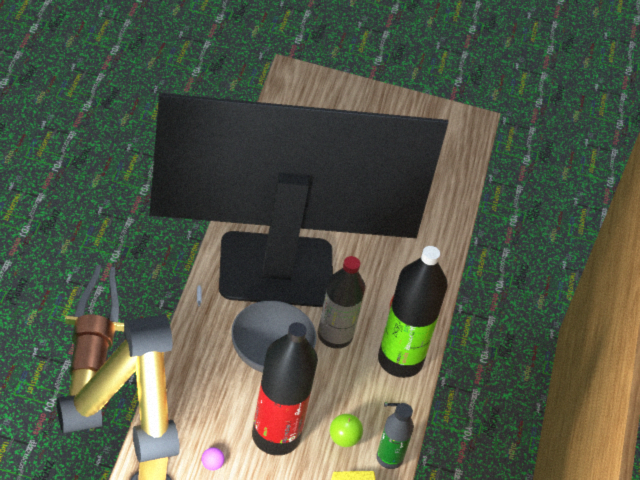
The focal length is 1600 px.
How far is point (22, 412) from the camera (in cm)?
360.4
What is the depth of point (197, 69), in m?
4.405
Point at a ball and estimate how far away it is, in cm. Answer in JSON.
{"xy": [213, 458], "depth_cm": 276.5}
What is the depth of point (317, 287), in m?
3.081
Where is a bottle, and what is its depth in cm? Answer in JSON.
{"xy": [396, 437], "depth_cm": 277.0}
